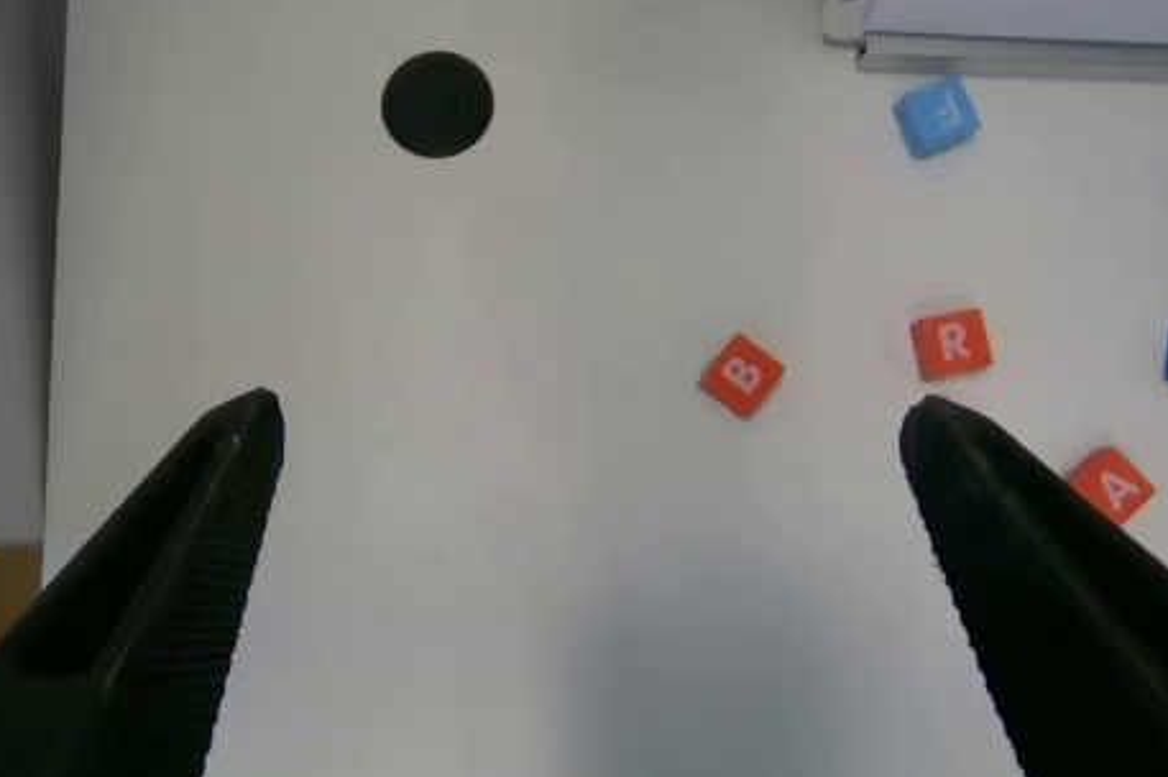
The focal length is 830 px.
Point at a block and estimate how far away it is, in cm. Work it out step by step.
Position in the image: (936, 116)
Endpoints: (924, 88), (950, 147)
Apparent span = sqrt((950 - 924)^2 + (147 - 88)^2) = 64 px
True span: about 3.2 cm
Depth = focal length * true span / apparent span = 830 * 3.2 / 64 = 41.5 cm
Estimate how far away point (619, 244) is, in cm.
42.5
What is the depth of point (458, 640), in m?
0.408
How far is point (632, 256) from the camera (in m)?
0.424
